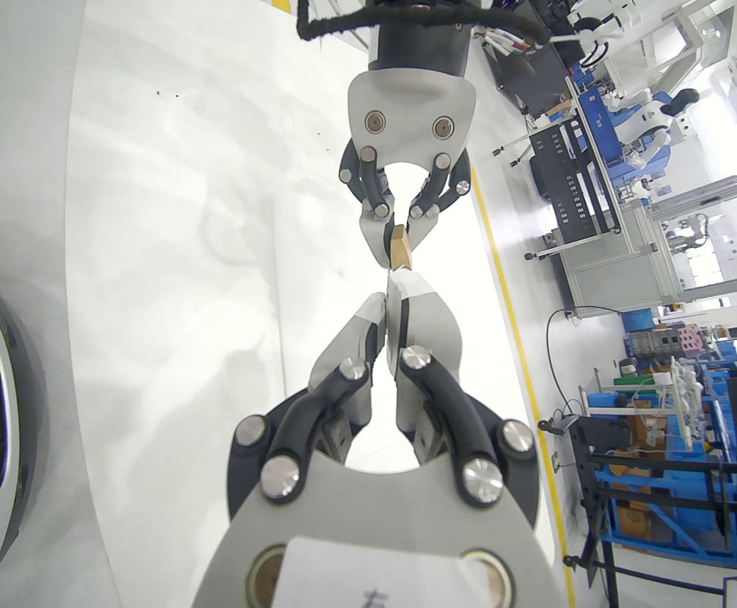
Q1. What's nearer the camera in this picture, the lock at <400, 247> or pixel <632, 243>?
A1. the lock at <400, 247>

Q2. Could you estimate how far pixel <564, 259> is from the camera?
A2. ~2.91m

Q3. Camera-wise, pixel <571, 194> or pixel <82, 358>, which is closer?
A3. pixel <82, 358>

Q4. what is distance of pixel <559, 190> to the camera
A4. ~2.48m

